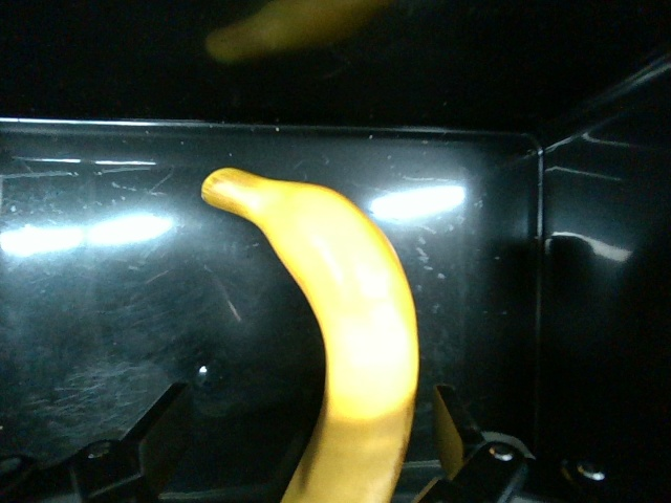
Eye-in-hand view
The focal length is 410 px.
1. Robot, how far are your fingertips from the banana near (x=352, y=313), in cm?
The fingertips are 5.2 centimetres from the banana near (x=352, y=313).
